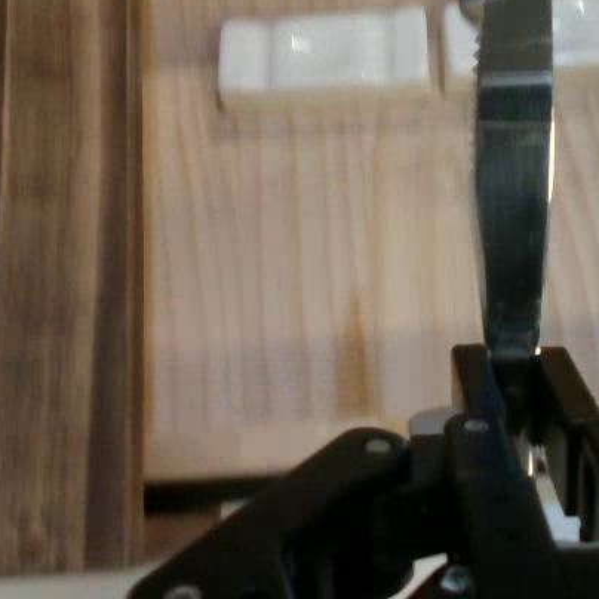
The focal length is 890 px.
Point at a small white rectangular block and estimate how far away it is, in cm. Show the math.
Pixel: (328, 58)
Edge pixels: (220, 66), (427, 51)
Span in the image = sqrt((427 - 220)^2 + (66 - 51)^2) = 208 px
True span ≈ 10.2 cm
Distance from the camera = focal length * true span / span in the image = 890 * 10.2 / 208 = 43.6 cm
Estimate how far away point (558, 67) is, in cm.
42.8
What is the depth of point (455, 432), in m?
0.137
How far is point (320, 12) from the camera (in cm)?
46.6
